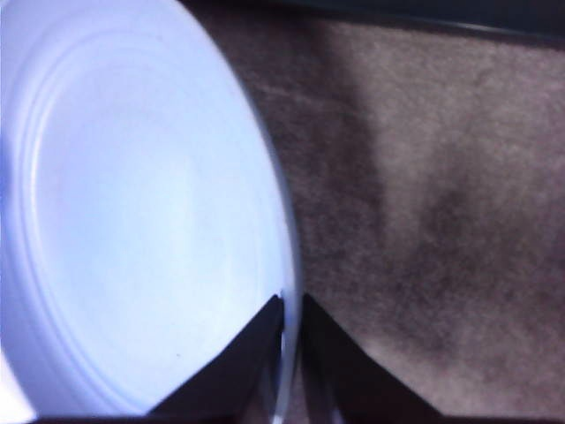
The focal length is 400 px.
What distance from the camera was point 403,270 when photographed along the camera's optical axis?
4.44 inches

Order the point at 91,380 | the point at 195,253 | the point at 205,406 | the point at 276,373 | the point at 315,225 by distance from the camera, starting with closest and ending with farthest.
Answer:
1. the point at 205,406
2. the point at 276,373
3. the point at 315,225
4. the point at 195,253
5. the point at 91,380

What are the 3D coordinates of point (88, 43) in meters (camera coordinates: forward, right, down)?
(0.149, -0.075, -0.062)

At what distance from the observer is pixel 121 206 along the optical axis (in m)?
0.164

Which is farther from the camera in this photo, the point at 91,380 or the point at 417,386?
the point at 91,380

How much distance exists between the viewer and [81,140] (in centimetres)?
16.9

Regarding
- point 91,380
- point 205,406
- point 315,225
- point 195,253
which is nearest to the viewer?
point 205,406

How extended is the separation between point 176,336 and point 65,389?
7.7 cm

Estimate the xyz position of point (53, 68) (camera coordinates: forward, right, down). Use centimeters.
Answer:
(16.3, -9.6, -5.8)

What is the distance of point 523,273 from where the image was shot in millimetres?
97

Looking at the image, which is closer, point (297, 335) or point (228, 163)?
point (297, 335)

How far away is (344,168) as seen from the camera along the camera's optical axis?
0.389 ft

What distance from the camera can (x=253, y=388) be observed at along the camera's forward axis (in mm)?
73

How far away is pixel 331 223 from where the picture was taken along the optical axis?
0.123m

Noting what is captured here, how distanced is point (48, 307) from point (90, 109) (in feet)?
0.352

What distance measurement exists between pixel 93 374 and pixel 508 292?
0.181 m

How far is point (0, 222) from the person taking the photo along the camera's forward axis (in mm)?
207

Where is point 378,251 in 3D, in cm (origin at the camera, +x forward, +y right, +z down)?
(11.6, 2.6, 1.2)

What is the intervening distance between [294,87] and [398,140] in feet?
0.122

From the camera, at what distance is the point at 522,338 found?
0.099 meters

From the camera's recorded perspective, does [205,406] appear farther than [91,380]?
No

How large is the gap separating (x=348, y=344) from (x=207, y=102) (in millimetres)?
88

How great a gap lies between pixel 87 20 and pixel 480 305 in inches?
6.27
